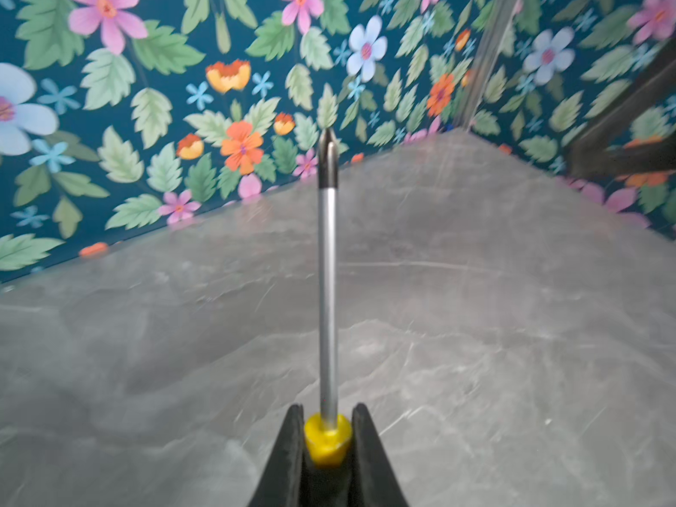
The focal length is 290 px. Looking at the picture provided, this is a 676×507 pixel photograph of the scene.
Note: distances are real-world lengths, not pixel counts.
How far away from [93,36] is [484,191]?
62.6cm

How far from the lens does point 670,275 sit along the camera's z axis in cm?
45.5

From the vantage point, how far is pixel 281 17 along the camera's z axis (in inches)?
16.22

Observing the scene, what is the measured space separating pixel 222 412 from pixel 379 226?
334 millimetres

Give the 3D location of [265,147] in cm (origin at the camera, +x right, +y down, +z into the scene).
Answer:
(-12.9, -17.5, 50.9)

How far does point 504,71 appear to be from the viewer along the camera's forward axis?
2.209ft

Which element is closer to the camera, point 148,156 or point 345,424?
point 345,424

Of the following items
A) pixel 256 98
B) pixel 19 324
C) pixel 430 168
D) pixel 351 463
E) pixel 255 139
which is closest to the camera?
pixel 351 463

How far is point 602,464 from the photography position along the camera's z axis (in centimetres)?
28.4

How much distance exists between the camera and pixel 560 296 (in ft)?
1.362

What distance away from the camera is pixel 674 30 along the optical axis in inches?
18.80

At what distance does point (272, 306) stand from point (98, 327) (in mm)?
205

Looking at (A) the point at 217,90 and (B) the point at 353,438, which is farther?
(A) the point at 217,90

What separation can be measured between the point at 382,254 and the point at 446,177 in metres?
0.262

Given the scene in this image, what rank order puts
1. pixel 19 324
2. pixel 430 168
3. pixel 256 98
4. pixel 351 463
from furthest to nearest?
pixel 430 168, pixel 256 98, pixel 19 324, pixel 351 463

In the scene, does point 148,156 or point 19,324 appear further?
point 148,156

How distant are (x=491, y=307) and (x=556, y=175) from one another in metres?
0.460

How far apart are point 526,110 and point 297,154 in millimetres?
534

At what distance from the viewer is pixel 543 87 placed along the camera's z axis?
62.8 centimetres

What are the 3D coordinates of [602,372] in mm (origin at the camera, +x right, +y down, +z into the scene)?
(310, 131, 345)

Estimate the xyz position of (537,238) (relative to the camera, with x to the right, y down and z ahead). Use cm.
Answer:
(33.5, -2.3, 49.4)

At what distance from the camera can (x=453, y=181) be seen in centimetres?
58.9

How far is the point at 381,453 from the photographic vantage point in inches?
2.81
